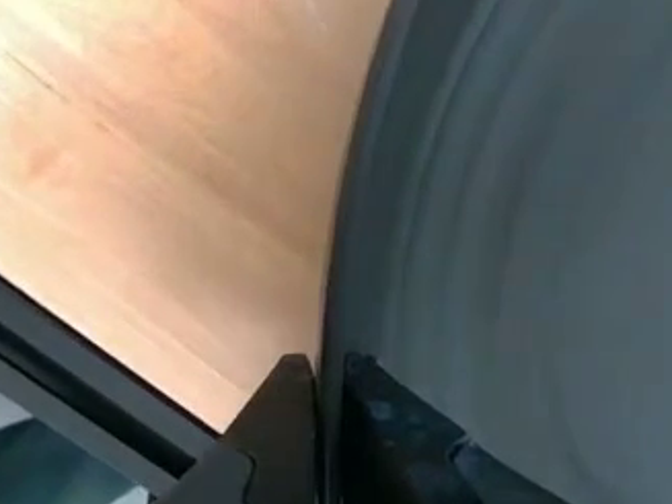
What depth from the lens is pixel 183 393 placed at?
0.12 m

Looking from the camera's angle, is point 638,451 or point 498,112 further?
point 638,451

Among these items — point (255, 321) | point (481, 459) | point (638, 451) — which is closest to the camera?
point (481, 459)

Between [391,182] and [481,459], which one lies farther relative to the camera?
[391,182]

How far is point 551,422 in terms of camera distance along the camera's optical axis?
0.14 metres

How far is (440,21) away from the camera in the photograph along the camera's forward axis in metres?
0.10

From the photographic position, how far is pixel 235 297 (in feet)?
0.39

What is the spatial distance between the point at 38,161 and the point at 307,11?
1.93 inches

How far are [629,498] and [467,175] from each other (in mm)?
82

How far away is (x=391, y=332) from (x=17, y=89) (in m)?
0.07

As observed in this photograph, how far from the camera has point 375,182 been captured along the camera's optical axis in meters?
0.11

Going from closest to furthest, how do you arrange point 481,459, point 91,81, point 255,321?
point 481,459 < point 91,81 < point 255,321

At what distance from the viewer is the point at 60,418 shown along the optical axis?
120 mm

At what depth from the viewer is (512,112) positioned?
11.3 centimetres

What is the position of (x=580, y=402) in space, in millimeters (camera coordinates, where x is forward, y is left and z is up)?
(135, -47, -29)

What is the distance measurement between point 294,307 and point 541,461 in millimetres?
60

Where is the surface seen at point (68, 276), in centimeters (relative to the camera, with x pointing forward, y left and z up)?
(11.1, 4.6, -0.4)

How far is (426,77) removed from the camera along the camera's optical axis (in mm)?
108

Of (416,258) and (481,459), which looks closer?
(481,459)

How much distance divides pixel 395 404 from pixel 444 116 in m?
0.05

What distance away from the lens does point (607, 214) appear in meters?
0.12

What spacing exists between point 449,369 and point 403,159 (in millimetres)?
41

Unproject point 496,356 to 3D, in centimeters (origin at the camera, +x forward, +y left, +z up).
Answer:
(12.8, -3.0, -2.0)
